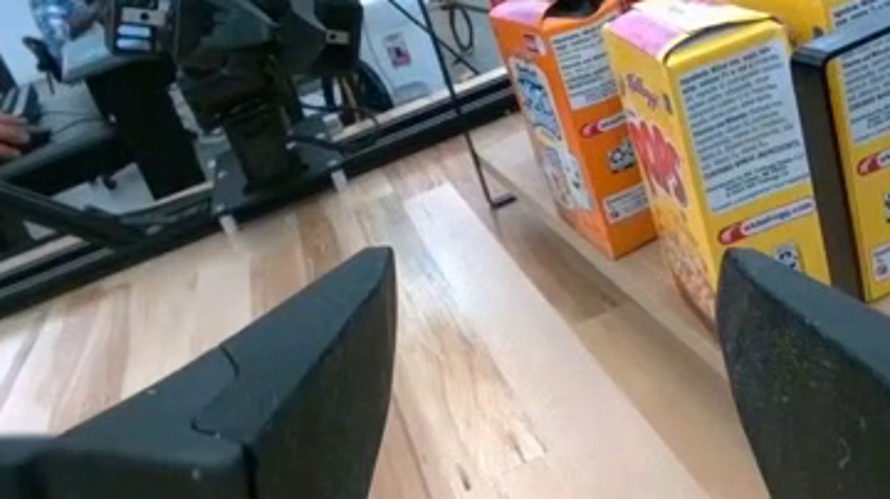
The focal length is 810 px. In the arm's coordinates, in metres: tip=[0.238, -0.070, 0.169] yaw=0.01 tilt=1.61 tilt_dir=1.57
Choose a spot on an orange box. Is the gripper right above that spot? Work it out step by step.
Orange box: at (552, 23)
Where the gripper would land: below the picture
Offset right in the picture: about 0.018 m
Offset up in the picture: about 0.263 m
Picture right, in the arm's axes = (cos(yaw), sin(yaw)) = (cos(0.01), sin(0.01)) = (1.000, 0.010)
Picture up, in the arm's axes = (-sin(yaw), cos(yaw)) = (-0.010, 1.000)
Move = offset right * picture right + offset up * picture up = 0.018 * (1.000, 0.010) + 0.263 * (-0.010, 1.000) = (0.015, 0.263) m
Goal = tip + move = (0.238, -0.070) + (0.015, 0.263) = (0.253, 0.193) m
Distance to move = sqrt(0.015^2 + 0.263^2) = 0.263 m
Lined up (within 0.02 m)? 0.263 >= 0.02, so no
